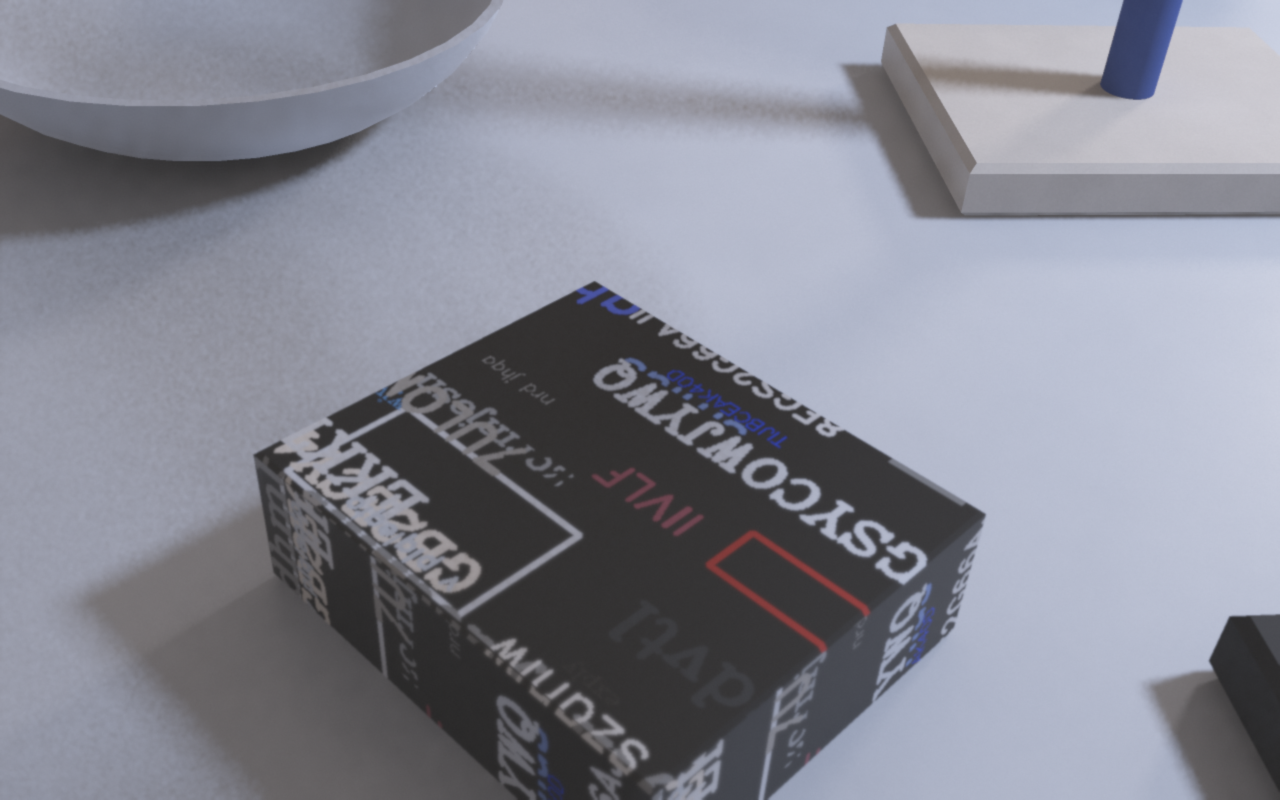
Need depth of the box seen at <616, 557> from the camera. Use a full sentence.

The photo places the box seen at <616, 557> at a depth of 20.0 cm.

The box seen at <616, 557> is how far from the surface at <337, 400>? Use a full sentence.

The segment joining the surface at <337, 400> and the box seen at <616, 557> has a length of 9.5 cm.

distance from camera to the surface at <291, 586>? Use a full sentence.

In camera coordinates, the surface at <291, 586> has a depth of 22.9 cm.

